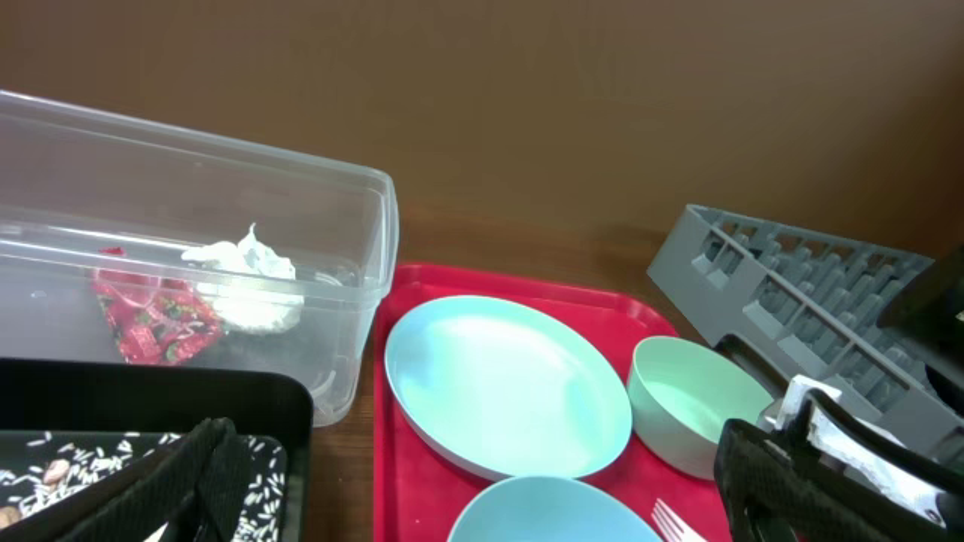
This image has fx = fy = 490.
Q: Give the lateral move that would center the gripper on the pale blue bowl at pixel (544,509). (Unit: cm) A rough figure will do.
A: 3 centimetres to the right or so.
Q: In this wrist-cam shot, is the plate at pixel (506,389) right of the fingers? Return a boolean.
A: True
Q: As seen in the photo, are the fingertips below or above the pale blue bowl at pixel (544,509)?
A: In the photo, the fingertips are above the pale blue bowl at pixel (544,509).
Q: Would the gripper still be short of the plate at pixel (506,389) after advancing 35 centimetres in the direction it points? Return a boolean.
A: False
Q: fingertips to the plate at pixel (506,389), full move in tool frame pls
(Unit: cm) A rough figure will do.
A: The gripper should go 2 centimetres to the right, 17 centimetres down and 22 centimetres forward.
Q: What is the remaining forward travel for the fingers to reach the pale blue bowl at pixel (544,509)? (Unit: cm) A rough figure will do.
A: I'd say 10 centimetres.
